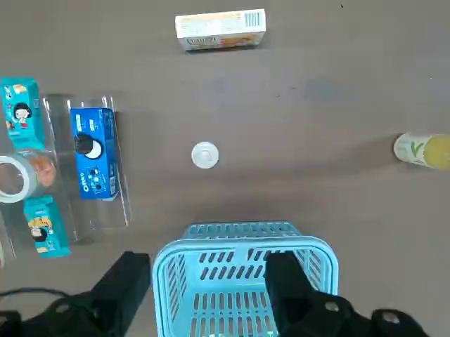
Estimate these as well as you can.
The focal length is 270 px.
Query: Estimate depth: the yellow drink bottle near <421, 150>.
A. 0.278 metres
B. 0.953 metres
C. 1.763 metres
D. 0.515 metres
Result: D
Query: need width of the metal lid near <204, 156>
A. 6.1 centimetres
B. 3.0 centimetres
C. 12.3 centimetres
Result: A
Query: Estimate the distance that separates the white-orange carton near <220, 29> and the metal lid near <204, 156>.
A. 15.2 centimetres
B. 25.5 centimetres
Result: B
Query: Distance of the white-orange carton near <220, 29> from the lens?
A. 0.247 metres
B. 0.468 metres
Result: B
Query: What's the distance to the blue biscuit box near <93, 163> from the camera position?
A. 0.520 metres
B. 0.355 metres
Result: A
